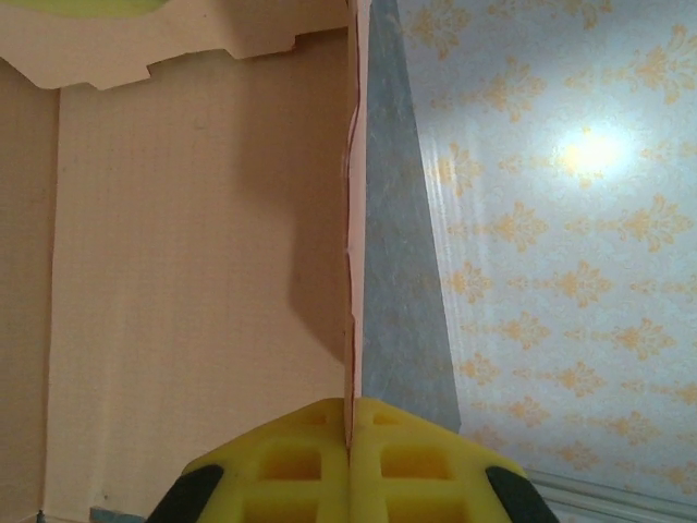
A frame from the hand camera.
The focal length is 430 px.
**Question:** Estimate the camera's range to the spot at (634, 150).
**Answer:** 38.2 cm

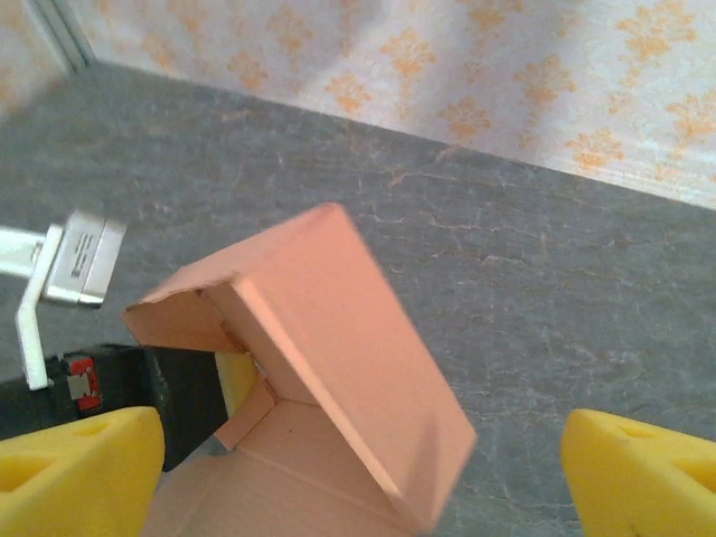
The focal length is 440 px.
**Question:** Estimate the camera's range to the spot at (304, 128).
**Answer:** 54.6 cm

